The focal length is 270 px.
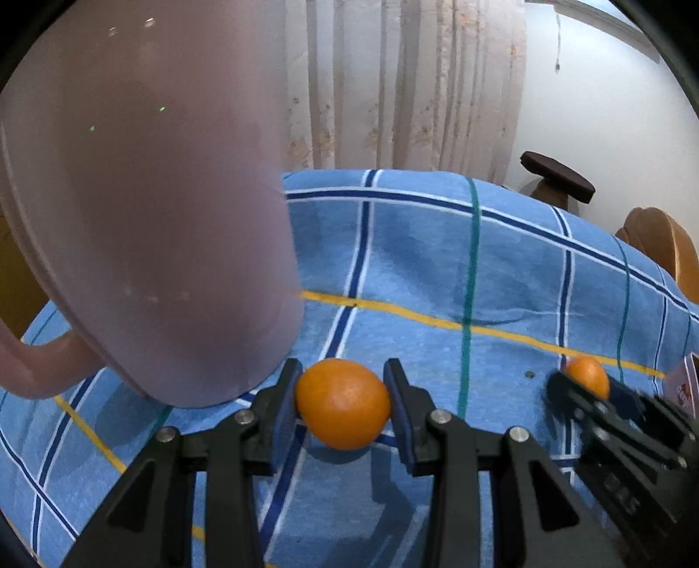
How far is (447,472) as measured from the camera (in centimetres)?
5.5

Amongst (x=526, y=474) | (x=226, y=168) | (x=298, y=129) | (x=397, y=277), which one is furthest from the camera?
(x=298, y=129)

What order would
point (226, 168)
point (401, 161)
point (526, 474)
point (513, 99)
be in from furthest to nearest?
1. point (513, 99)
2. point (401, 161)
3. point (226, 168)
4. point (526, 474)

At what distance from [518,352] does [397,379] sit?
0.10 metres

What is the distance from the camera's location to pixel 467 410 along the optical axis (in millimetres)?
120

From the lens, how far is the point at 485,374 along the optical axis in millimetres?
133

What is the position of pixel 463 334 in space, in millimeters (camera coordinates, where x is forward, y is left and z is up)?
(151, -74, -22)

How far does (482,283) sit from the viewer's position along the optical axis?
0.15 m

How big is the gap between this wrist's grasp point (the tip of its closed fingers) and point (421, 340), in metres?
0.05

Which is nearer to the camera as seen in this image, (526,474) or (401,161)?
(526,474)

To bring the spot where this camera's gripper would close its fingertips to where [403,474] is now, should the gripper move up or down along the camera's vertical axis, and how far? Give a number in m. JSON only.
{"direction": "down", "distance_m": 0.044}

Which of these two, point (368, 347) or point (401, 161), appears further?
point (401, 161)

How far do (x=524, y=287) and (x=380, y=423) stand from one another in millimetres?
133

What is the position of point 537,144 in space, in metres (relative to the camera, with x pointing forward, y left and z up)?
(1.504, -1.643, 1.295)

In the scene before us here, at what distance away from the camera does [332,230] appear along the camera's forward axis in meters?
0.19

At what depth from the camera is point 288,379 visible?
0.330 feet

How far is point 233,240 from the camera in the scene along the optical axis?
89 mm

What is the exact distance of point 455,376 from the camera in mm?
134

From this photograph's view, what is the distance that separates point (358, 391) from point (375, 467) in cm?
4.5

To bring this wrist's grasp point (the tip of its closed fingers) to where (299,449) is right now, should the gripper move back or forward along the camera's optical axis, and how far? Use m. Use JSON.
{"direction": "back", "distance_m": 0.022}

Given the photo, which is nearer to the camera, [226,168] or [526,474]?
[526,474]

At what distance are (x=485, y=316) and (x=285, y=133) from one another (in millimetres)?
750

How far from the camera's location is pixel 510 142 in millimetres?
1609

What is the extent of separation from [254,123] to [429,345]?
0.459ft

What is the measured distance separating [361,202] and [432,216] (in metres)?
0.05

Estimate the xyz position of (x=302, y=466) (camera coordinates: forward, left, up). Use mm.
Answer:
(103, 17, -75)

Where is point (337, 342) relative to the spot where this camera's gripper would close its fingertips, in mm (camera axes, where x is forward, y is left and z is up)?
(22, 2, 10)
